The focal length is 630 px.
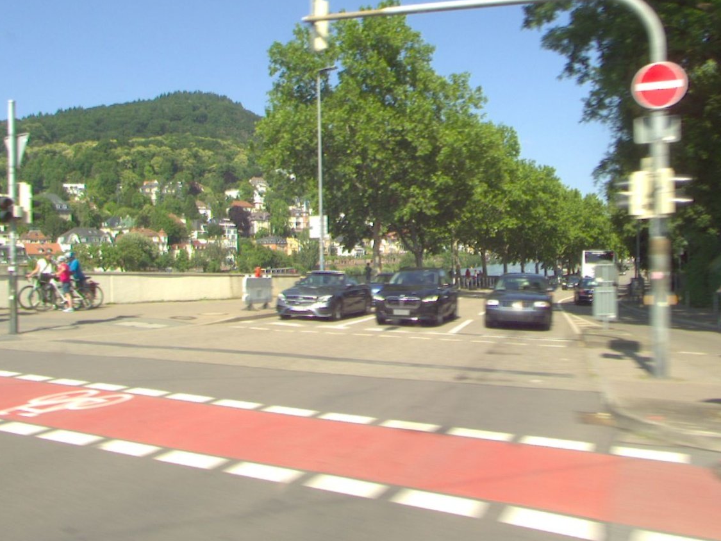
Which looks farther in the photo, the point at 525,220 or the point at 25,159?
the point at 525,220

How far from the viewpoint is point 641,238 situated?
48.9m

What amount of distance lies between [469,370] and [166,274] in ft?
58.1

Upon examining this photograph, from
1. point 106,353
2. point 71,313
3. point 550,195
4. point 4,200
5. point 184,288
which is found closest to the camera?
point 106,353

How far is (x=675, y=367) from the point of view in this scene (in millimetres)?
10086

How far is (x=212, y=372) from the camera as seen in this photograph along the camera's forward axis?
9.06 m

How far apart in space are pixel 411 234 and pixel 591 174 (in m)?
20.7

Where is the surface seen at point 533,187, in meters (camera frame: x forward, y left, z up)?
(52.86, -14.69, 6.79)

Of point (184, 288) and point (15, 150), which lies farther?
point (184, 288)

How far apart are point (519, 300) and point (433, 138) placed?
21198 millimetres

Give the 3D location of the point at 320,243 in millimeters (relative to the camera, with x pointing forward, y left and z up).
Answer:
(25582, 1601, 1037)

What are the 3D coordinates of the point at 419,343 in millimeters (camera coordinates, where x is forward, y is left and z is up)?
(12827, -1212, -1435)

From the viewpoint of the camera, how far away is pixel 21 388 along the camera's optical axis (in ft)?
25.6

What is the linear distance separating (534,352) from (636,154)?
1491 centimetres

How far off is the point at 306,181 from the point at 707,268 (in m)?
22.9

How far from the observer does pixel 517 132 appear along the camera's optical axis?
5390 cm

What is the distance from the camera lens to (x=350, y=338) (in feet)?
44.9

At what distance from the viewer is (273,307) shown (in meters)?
21.2

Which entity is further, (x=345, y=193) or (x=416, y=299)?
(x=345, y=193)

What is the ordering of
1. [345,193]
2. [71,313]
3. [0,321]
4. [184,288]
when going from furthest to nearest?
[345,193] > [184,288] > [71,313] > [0,321]

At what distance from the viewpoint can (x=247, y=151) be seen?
127 ft

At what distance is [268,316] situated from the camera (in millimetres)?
19104

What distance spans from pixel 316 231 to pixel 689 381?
18.6 m
